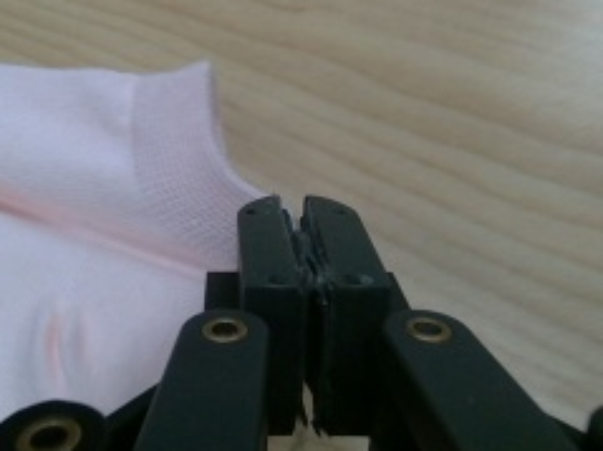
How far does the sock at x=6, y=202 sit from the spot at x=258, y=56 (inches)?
3.4 inches.
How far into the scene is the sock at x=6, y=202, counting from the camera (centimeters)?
10.8 centimeters.
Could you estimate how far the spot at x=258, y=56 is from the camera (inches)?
6.4 inches.
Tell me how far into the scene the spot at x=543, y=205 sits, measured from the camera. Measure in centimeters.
13.6 centimeters.
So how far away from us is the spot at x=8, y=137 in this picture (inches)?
4.3 inches.
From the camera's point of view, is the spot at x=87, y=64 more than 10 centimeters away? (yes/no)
Yes.
